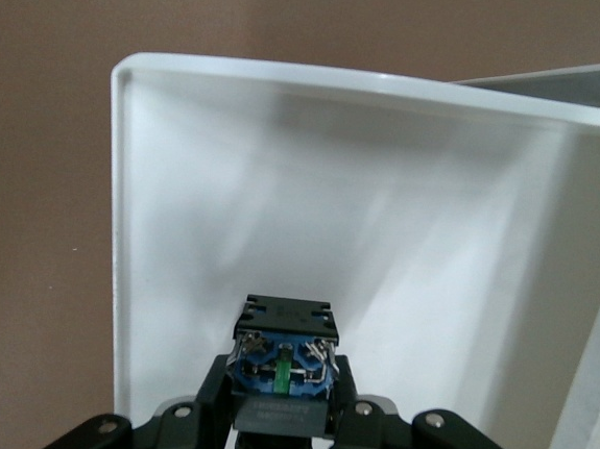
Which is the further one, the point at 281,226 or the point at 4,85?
the point at 4,85

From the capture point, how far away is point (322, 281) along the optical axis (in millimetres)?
165

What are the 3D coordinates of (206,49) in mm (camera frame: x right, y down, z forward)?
(-64, -119, 275)

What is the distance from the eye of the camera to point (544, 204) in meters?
0.175

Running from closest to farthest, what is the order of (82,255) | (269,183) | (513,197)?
(269,183)
(513,197)
(82,255)

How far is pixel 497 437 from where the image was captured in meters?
0.198

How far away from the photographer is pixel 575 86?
0.467 feet

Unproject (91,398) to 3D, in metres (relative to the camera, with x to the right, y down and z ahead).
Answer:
(-0.173, 0.145, 0.334)

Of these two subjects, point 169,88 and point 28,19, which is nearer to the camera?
point 169,88

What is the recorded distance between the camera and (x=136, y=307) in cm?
15.7

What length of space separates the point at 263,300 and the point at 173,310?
0.036m

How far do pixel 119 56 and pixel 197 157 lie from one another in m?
0.174

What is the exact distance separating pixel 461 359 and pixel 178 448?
5.95 inches

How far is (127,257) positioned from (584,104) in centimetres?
17.4

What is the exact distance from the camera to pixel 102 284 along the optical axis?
30.8 cm

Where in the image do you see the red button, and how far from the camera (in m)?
(283, 373), 0.130 m

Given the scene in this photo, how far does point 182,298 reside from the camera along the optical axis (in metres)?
0.158

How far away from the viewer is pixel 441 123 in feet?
0.502
